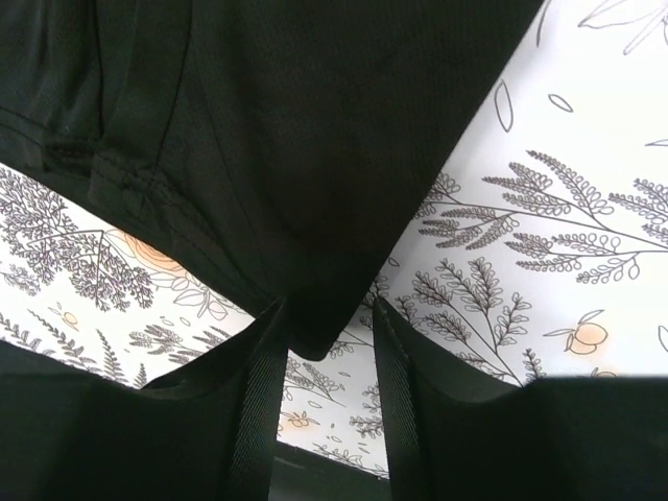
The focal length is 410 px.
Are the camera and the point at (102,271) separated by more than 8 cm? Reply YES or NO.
YES
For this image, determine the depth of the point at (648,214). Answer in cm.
It's roughly 11.1 cm from the lens.
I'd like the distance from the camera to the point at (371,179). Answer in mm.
Around 125 mm.
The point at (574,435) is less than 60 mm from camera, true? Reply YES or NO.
YES
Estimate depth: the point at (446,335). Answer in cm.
I'd say 14.9 cm.
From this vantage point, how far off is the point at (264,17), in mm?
108 mm, roughly.
